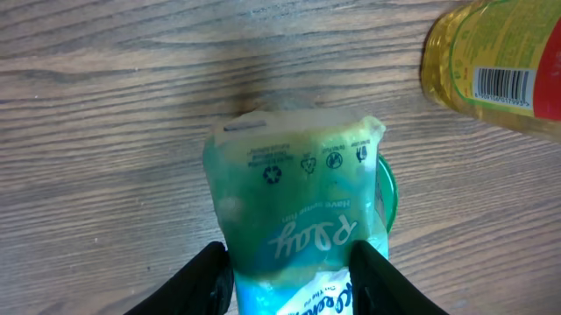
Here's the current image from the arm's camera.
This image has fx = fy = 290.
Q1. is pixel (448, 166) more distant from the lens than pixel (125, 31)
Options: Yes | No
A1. Yes

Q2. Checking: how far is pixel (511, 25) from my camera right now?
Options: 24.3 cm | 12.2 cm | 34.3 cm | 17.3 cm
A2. 12.2 cm

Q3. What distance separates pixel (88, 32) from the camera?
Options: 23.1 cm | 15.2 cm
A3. 15.2 cm

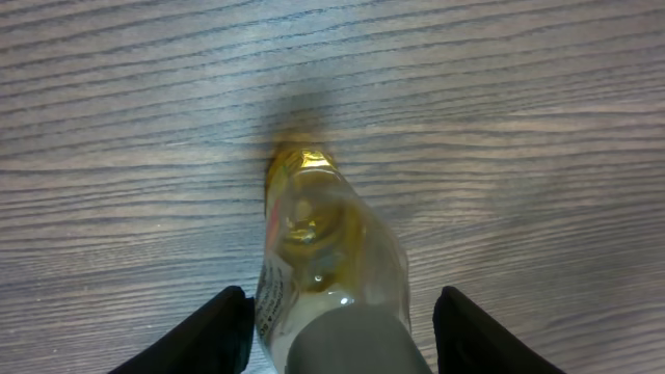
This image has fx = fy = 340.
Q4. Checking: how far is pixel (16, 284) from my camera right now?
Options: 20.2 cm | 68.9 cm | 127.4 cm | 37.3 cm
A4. 20.2 cm

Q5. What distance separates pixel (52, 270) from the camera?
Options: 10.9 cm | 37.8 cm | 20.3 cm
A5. 20.3 cm

